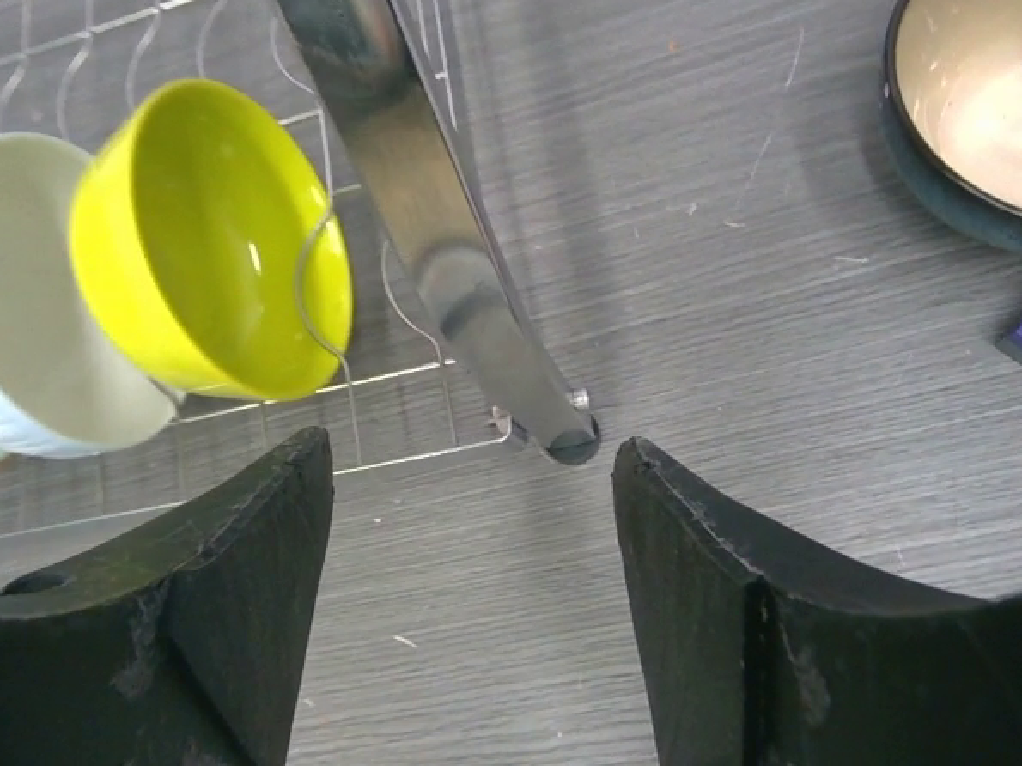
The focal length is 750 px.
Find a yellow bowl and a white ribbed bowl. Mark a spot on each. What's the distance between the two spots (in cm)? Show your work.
Yellow bowl: pixel (198, 212), depth ≈ 26.1 cm
White ribbed bowl: pixel (0, 352), depth ≈ 22.6 cm
Gap in the image plane ≈ 6.9 cm
Depth gap = 26.1 - 22.6 = 3.5 cm
Total distance = √(gap in the image plane² + depth gap²) = √(6.9² + 3.5²) = 7.7 cm
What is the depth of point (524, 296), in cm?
32.5
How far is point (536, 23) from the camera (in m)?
0.356
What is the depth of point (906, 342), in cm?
28.3
